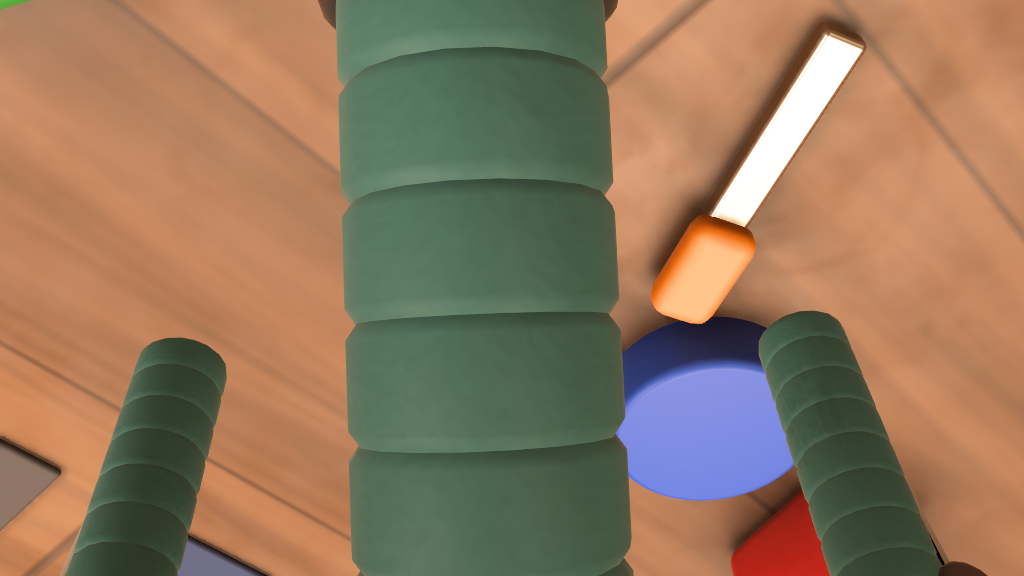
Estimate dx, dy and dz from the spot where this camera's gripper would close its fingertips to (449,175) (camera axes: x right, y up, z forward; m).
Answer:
(0.001, -0.006, -0.091)

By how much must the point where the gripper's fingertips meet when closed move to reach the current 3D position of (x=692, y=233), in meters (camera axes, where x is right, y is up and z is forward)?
(0.059, 0.006, 0.156)

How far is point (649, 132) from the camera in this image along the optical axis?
0.917ft

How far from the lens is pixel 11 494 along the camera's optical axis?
377mm

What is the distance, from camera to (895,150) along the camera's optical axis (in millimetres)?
284

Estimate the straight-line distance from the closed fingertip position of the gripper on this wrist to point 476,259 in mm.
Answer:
92

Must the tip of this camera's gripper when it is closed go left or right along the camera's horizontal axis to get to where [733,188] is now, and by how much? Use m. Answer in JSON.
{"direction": "right", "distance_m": 0.071}

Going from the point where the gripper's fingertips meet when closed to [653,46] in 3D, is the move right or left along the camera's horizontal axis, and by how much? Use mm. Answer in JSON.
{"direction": "right", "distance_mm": 43}

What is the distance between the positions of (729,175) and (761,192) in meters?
0.011

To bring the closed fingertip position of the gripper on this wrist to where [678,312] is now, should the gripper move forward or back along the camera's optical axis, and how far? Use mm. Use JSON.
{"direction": "forward", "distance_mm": 169}

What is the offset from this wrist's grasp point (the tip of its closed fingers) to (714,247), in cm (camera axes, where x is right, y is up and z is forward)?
(6.5, 0.1, 15.3)

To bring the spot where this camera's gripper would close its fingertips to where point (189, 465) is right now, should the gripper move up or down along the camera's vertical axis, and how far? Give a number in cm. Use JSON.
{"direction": "down", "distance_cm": 3.7}

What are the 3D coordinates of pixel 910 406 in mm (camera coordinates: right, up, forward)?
(150, -45, 352)

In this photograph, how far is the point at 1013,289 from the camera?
317 millimetres

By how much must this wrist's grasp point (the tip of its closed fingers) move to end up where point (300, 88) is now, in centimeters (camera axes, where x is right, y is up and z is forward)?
(-5.8, 4.7, 13.8)

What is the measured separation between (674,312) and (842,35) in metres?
0.098

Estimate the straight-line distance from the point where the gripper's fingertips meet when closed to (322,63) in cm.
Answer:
15.2

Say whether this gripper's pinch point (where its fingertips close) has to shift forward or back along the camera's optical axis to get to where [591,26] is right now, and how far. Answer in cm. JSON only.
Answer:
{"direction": "back", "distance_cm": 8.7}

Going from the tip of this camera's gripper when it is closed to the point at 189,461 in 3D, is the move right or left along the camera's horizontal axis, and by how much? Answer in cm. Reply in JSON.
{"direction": "left", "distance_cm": 4.3}
